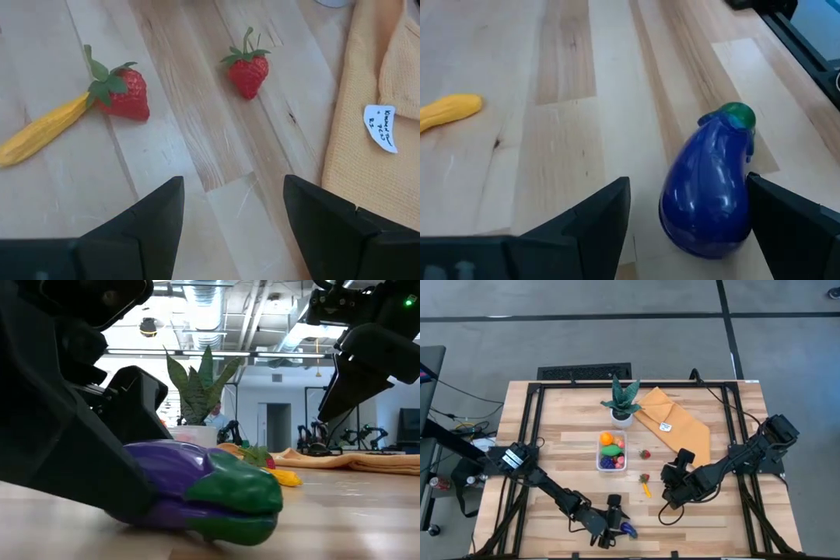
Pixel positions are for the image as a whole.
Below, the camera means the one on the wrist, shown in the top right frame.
* **the eggplant @ (708,193) depth (inches):** 3.5
